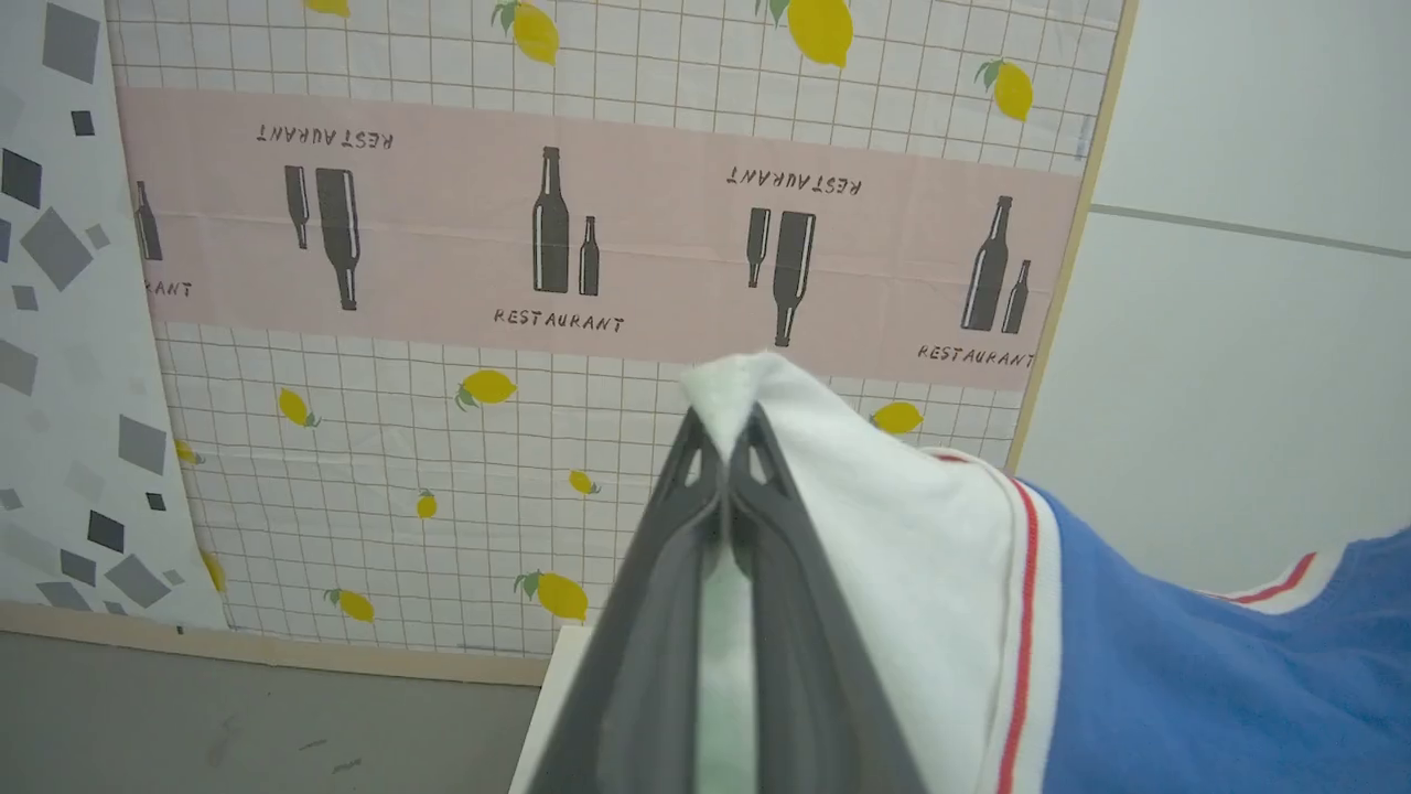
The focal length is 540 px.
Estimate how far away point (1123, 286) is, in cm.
93.8
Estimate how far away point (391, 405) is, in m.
0.754
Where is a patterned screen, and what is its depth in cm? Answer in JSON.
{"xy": [595, 265], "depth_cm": 70.4}
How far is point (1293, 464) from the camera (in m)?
1.067
